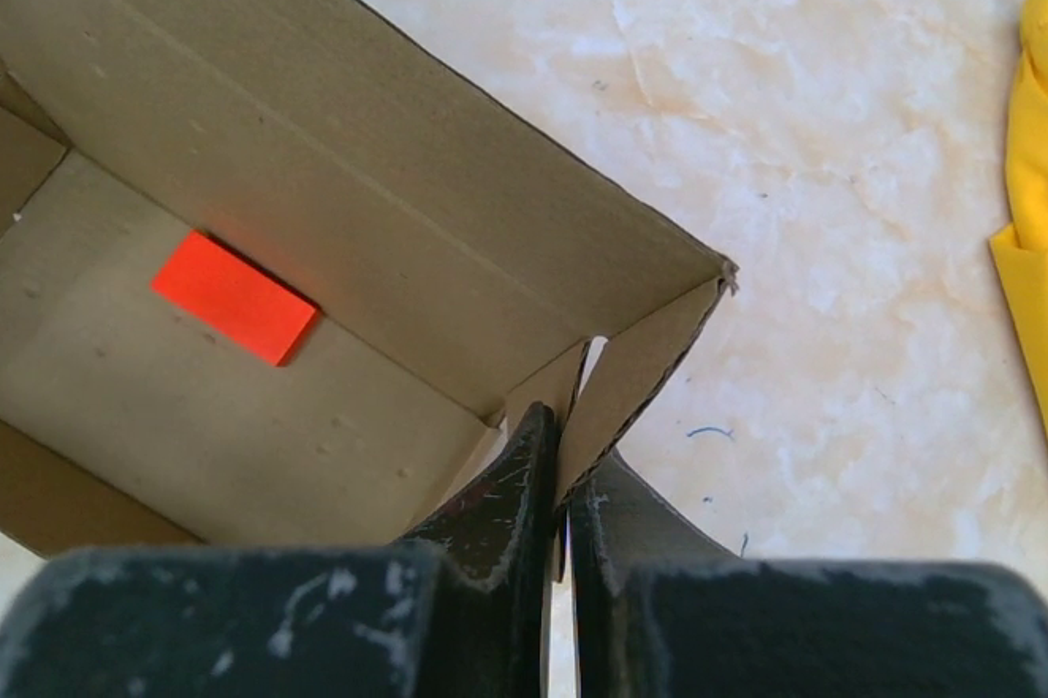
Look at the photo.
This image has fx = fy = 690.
Input: Would the small red block seen at [206, 279] be right of centre in a horizontally flipped copy of this image?
Output: yes
Input: To centre the small red block seen at [206, 279] in the next shot, should the wrist yaw right or left?
Output: left
Input: For someone behind the camera facing the same way, is the box seen at [206, 100] on their left-hand side?
Output: yes
